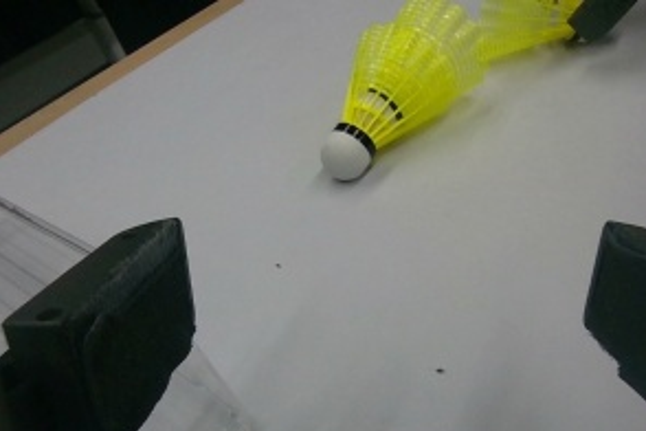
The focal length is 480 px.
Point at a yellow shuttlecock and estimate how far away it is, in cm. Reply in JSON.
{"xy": [418, 67], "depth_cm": 26.0}
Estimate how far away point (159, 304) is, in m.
0.09
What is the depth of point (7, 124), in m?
1.49
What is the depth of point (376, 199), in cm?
25.0
